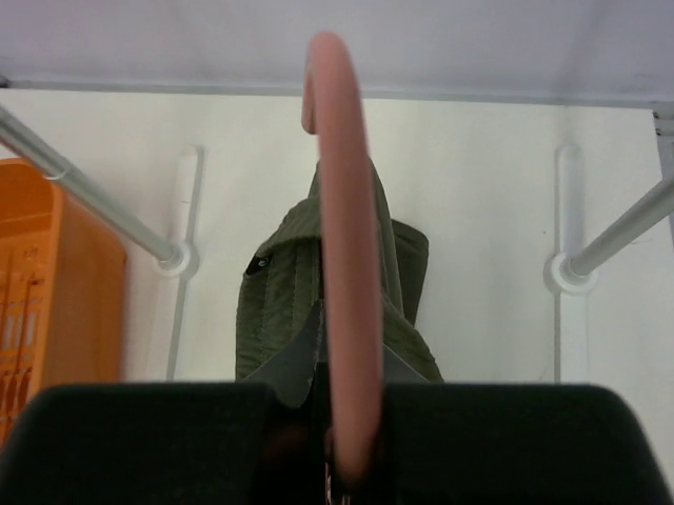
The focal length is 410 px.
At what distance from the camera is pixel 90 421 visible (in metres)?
0.03

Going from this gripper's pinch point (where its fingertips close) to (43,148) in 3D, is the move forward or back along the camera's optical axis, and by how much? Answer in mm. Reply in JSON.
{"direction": "forward", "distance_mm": 174}

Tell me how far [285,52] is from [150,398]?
669 mm

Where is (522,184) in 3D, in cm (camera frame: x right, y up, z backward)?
(25.5, 10.2, -57.7)

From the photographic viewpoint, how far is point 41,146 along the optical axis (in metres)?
0.32

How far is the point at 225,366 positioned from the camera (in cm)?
52.7

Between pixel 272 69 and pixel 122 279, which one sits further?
pixel 272 69

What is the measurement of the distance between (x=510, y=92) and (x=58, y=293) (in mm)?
657

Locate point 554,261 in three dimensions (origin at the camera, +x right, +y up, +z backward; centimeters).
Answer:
(26.4, -0.5, -50.8)

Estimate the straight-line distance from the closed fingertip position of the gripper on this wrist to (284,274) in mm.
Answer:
61

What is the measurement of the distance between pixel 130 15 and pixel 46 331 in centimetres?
46.5

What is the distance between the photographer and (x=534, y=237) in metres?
0.55

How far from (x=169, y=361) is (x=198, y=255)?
15.0 centimetres

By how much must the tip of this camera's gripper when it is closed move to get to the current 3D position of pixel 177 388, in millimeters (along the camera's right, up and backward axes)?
(-12, 8, 115)

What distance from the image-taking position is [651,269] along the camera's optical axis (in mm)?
519

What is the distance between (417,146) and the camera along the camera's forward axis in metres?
0.61

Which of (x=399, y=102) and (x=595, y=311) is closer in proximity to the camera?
(x=595, y=311)

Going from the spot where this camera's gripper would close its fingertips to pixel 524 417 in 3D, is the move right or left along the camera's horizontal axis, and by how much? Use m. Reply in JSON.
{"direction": "right", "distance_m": 0.016}

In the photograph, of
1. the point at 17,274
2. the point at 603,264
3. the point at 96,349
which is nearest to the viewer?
the point at 96,349

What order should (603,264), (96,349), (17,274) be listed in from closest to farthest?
(96,349)
(603,264)
(17,274)

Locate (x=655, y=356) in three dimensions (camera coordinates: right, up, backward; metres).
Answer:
(0.373, -0.118, -0.484)

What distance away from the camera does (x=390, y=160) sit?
611 mm

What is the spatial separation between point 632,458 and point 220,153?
673 millimetres

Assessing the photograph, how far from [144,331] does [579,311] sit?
55.1 centimetres

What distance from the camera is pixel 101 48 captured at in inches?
25.72

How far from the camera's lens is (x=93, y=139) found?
67.8 cm
